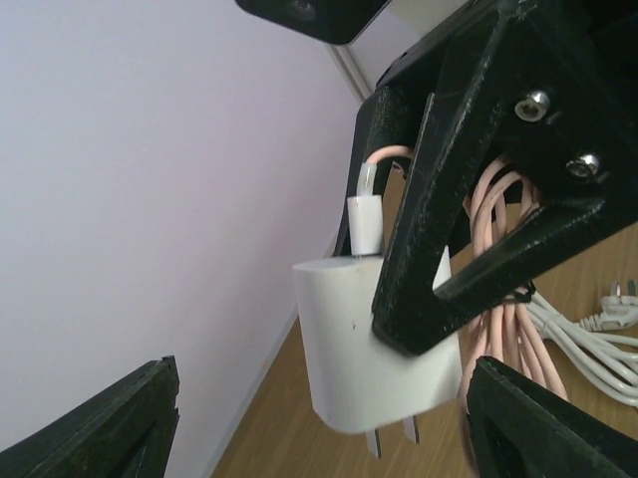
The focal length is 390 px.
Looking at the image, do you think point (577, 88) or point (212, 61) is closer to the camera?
point (577, 88)

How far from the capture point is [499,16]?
0.09 metres

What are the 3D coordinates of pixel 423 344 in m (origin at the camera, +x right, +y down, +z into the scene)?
(0.026, 0.025, 0.097)

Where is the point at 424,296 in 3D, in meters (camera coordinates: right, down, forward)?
(0.026, 0.013, 0.094)

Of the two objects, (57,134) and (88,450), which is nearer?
(88,450)

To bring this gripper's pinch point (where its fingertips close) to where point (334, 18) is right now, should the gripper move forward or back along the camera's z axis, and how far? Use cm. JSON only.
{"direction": "forward", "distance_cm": 2.7}

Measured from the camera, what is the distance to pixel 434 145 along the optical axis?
0.300ft

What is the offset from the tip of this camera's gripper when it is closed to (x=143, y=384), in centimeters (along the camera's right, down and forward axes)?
(-3.5, -0.6, -1.9)

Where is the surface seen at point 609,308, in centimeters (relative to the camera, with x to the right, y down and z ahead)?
(27.7, 6.2, 36.7)

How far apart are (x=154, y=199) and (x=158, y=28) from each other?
21.2 cm

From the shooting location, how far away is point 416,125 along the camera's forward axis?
126mm

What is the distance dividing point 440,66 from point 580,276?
0.41 meters

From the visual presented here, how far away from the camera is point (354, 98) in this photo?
0.77m

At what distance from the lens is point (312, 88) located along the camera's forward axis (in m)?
0.68

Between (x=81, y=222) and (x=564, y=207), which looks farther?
(x=81, y=222)

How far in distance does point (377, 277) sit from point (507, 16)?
6.6 centimetres

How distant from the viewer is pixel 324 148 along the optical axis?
70.6 cm

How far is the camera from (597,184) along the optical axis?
98mm

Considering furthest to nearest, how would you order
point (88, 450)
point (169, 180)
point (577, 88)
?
point (169, 180) → point (577, 88) → point (88, 450)

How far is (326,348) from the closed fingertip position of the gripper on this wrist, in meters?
0.009

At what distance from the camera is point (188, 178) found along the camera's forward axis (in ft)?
1.69

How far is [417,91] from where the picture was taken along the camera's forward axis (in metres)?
0.12

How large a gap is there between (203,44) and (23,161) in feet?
0.90

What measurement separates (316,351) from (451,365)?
0.119 ft

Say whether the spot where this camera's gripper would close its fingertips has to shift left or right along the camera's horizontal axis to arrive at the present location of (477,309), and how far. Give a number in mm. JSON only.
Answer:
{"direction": "right", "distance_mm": 40}

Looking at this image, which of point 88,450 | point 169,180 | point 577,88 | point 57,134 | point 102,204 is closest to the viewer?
point 88,450

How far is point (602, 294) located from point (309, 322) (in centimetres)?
41.7
